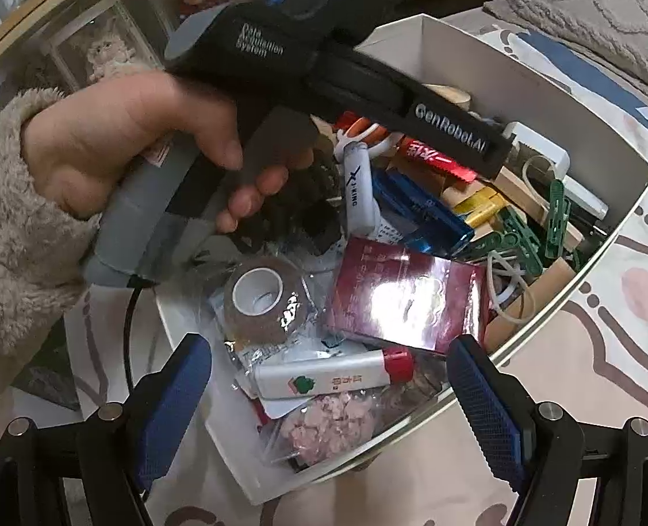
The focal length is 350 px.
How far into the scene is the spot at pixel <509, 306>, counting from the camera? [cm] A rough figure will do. 18
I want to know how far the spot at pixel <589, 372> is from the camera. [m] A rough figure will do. 0.20
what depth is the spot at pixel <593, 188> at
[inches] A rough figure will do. 9
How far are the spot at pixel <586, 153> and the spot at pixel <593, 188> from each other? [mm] 30
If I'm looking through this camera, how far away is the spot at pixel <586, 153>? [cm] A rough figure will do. 21
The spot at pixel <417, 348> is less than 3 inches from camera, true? nope
